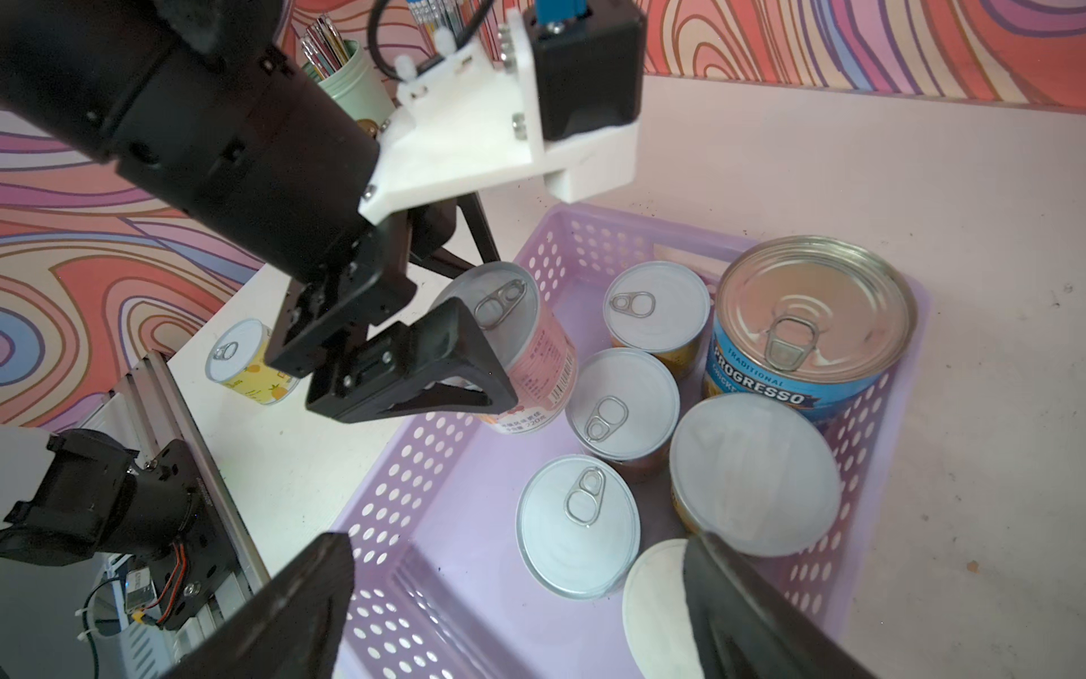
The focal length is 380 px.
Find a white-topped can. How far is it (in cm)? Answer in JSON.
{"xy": [624, 402], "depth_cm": 26.0}
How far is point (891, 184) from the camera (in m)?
0.347
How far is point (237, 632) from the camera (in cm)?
6.4
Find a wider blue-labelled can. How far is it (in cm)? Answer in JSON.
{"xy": [816, 307], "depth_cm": 20.1}
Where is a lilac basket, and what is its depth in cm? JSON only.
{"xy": [454, 611], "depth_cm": 28.4}
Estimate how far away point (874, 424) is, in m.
0.198
